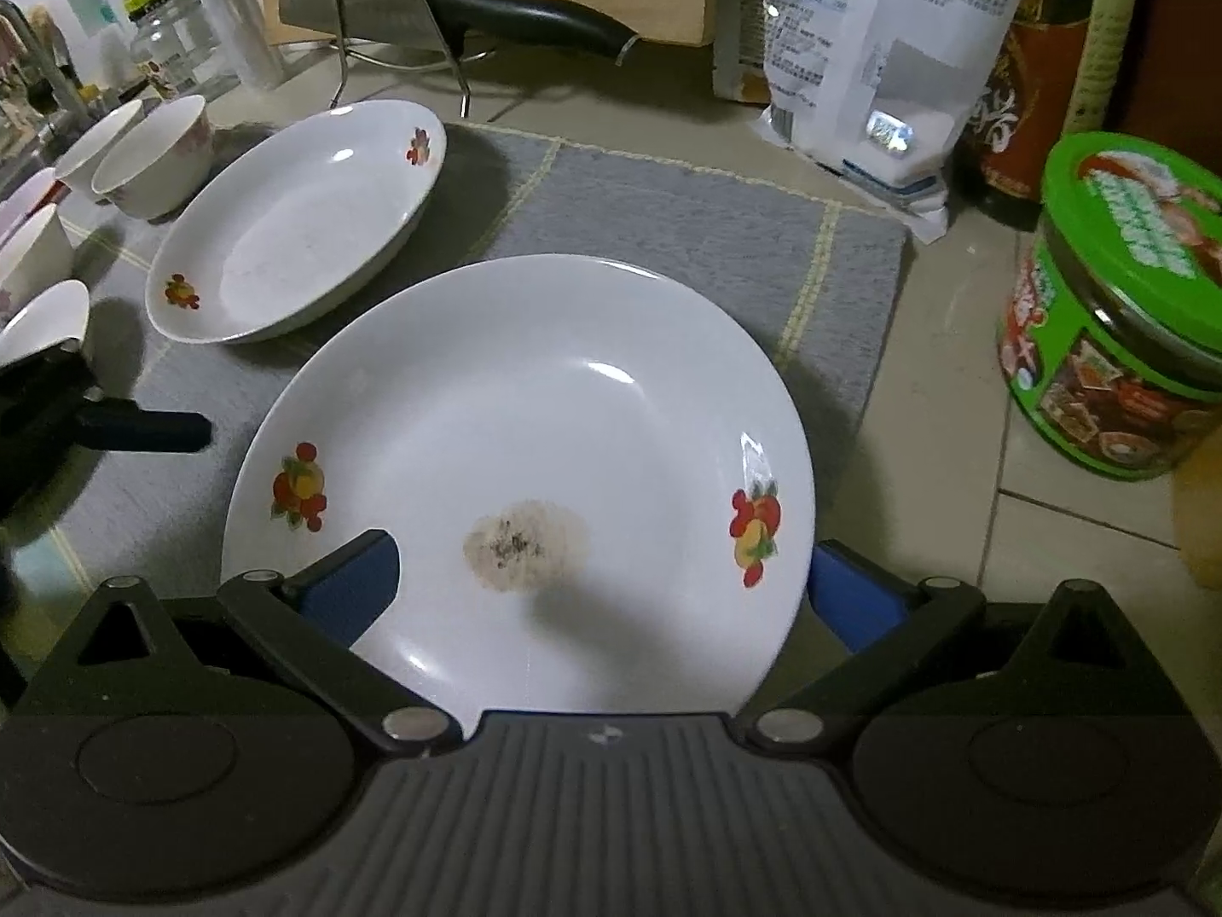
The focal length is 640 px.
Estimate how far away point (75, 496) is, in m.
0.241
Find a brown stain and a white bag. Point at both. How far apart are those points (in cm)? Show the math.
Brown stain: pixel (524, 548), depth ≈ 19.4 cm
White bag: pixel (892, 31), depth ≈ 20.0 cm
Gap in the image plane ≈ 23.3 cm
Depth gap = 20.0 − 19.4 = 0.6 cm
Distance = √(gap in the image plane² + depth gap²) = √(23.3² + 0.6²) = 23.3 cm
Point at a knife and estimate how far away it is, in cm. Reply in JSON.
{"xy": [491, 18], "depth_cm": 28.0}
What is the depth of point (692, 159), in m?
0.291
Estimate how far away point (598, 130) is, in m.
0.319
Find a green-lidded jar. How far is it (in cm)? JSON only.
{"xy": [1148, 304], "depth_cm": 11.9}
